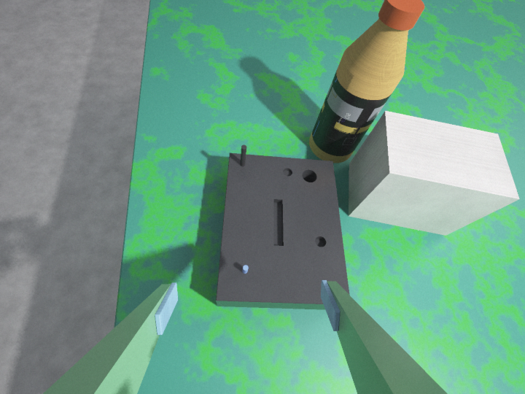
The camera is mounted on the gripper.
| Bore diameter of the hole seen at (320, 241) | 1.0 cm |
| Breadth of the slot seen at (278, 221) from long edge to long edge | 0.9 cm |
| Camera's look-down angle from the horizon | 61 degrees |
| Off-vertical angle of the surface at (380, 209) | 0 degrees |
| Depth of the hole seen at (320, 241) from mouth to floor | 0.7 cm |
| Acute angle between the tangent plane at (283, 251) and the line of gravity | 90 degrees |
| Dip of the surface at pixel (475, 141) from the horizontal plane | 0 degrees |
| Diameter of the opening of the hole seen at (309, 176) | 1.6 cm |
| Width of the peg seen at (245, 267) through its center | 0.4 cm |
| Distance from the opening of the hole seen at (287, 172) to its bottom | 0.4 cm |
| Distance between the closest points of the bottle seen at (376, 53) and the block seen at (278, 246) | 2.9 cm |
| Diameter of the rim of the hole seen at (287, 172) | 1.0 cm |
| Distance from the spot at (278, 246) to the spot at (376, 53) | 18.5 cm |
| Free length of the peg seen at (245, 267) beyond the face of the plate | 1.2 cm |
